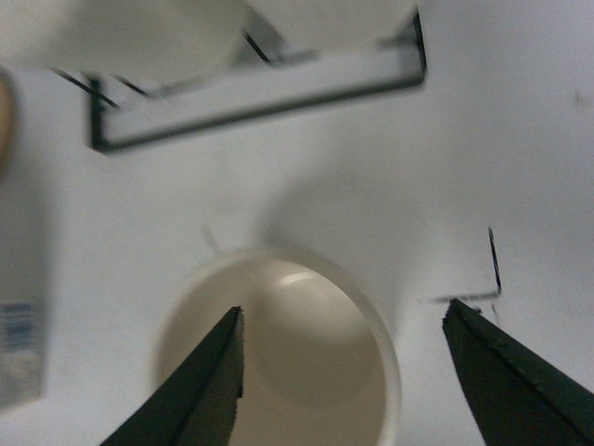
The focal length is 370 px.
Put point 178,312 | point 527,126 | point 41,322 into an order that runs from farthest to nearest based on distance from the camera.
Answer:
point 41,322
point 527,126
point 178,312

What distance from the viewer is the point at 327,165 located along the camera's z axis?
240 millimetres

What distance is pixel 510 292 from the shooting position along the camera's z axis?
0.674 feet

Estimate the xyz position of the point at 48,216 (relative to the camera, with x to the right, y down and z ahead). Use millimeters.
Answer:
(-200, -8, 295)

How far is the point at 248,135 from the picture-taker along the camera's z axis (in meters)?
0.26

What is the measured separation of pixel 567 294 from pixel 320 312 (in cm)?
13.6

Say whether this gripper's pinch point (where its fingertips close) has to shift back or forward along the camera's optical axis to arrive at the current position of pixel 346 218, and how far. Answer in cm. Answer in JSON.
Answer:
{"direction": "forward", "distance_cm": 13.2}

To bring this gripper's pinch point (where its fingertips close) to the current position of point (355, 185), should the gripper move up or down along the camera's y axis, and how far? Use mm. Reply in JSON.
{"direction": "up", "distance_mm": 49}

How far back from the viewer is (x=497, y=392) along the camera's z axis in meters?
0.08

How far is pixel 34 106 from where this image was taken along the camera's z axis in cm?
31.6

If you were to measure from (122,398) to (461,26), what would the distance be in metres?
0.34

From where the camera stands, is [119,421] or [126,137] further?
[126,137]

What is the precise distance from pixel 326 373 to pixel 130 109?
241mm

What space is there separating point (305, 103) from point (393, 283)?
130mm

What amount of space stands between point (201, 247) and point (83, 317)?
0.11m

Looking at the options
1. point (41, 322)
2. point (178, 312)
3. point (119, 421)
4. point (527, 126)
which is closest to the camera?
point (178, 312)

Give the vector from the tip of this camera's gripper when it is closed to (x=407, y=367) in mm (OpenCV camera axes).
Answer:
(56, 58, 111)

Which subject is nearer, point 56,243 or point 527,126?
point 527,126

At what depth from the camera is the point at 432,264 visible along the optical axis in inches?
8.55

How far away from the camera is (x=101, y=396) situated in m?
0.26

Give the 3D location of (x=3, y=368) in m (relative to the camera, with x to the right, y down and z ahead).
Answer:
(-0.209, 0.100, 0.261)

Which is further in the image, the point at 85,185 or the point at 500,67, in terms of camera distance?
the point at 85,185

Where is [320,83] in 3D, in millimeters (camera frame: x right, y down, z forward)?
(15, -96, 247)

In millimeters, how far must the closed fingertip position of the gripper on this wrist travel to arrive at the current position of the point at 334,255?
131

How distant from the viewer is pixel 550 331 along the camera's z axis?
7.79 inches

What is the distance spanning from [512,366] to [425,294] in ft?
0.48

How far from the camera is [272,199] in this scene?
0.806 feet
